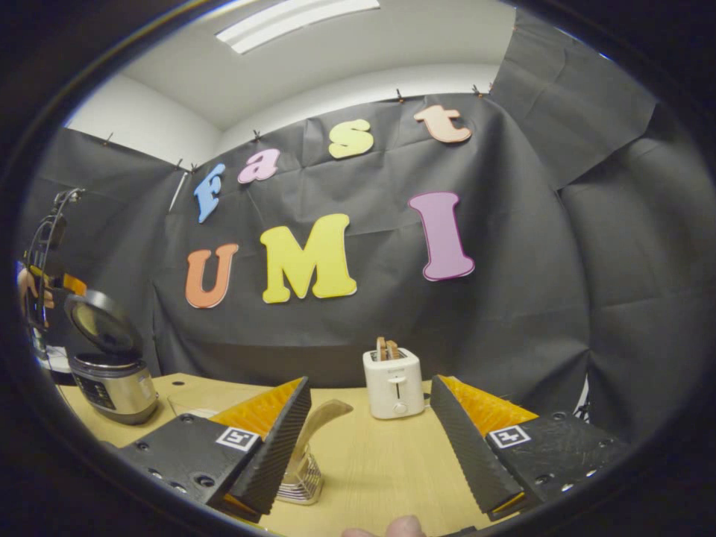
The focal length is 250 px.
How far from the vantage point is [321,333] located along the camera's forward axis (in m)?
0.731

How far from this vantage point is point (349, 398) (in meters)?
0.614

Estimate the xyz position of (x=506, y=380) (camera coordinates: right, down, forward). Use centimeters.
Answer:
(44.4, 38.4, 54.1)

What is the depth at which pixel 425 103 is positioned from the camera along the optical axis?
2.889ft

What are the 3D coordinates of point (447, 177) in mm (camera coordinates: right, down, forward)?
(305, -358, 725)

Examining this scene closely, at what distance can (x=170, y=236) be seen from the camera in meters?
1.031

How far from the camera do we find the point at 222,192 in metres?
1.035

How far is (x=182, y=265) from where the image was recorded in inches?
37.72

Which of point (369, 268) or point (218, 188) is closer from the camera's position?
point (369, 268)

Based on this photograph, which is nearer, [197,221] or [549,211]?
[549,211]

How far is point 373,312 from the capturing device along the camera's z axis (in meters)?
0.700

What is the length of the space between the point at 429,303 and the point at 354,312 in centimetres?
22.7

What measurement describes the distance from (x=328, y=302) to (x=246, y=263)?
0.396m

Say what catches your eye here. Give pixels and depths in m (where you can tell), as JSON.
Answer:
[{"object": "wire chopstick holder", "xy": [300, 480]}, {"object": "wooden spoon", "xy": [316, 425]}, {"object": "toaster", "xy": [395, 382], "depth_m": 0.441}, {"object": "rice cooker", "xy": [109, 373]}, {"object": "table", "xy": [376, 470]}]

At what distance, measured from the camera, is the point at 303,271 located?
0.795m

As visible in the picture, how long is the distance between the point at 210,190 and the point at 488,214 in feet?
4.389

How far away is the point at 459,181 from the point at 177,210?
1491 millimetres

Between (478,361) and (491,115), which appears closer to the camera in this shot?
(478,361)
